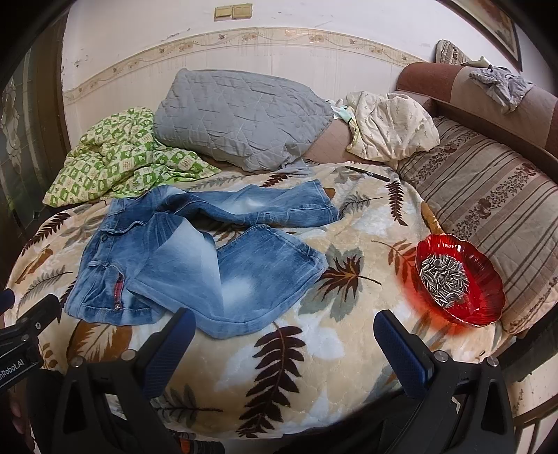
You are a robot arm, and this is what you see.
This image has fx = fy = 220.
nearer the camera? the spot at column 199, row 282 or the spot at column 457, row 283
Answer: Measured from the camera, the closer of the spot at column 199, row 282 and the spot at column 457, row 283 is the spot at column 199, row 282.
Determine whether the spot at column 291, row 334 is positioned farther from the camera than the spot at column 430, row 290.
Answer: no
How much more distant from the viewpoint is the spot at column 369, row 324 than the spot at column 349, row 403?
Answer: The spot at column 369, row 324 is more remote from the camera than the spot at column 349, row 403 by 7.1 centimeters.
